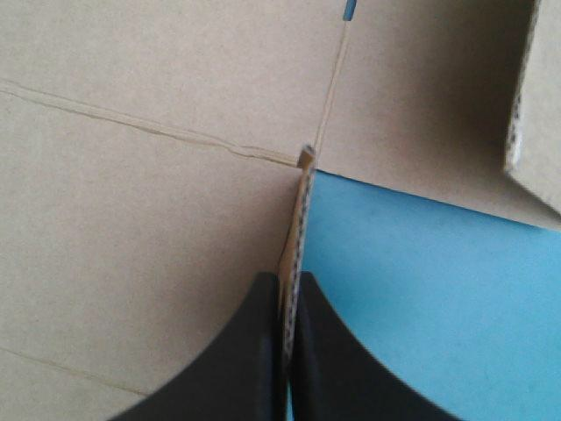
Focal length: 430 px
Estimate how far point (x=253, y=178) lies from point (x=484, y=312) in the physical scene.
It's about 10.6 centimeters.
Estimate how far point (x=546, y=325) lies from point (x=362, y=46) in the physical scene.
It's about 13.3 centimeters.
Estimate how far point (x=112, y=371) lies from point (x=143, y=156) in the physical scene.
It's about 8.7 centimeters.
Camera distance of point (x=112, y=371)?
Its depth is about 17.4 centimeters.
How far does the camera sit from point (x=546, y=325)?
I'd estimate 17.3 centimeters.
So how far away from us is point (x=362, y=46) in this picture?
Approximately 17.8 centimeters.
